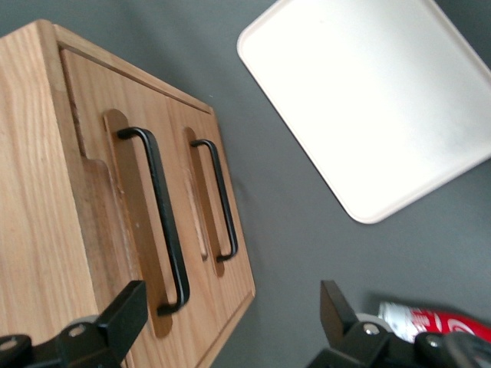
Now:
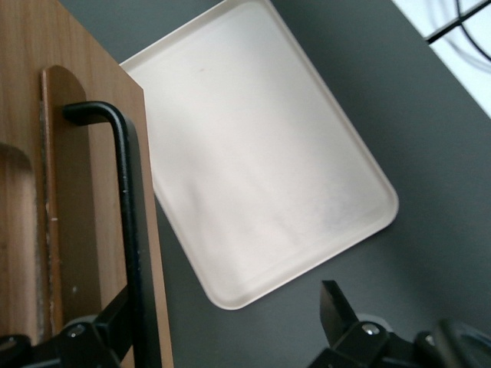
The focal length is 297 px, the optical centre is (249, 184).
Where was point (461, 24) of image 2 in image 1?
out of view
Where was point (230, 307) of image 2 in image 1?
[365, 221]
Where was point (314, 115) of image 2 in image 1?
[434, 48]
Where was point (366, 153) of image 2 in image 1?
[490, 78]
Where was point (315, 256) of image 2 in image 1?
[439, 174]
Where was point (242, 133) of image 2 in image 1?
[365, 74]
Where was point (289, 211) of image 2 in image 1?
[413, 138]
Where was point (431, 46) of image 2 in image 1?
out of view
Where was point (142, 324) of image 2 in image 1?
on the gripper
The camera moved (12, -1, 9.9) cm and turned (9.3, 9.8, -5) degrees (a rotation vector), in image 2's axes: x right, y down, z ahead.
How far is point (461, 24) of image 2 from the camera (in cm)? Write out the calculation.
In image 1: out of view, so can't triangulate
Depth by eye ~ 40.3 cm
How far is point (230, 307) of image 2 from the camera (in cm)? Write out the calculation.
In image 1: (365, 221)
Lens distortion: small
Corrected for the turn = (365, 221) rotated by (-9.3, -9.8, 5) degrees = (307, 276)
Disparity in x = 307 - 230 = 77 px
Pixels from centre = 307 - 249 = 58 px
Depth = (focal length * move right - pixels from centre * move ahead) / disparity = (297 * 12 - 58 * 9.9) / 77 = (3564 - 574.2) / 77 = 2989.8 / 77 = 38.8 cm
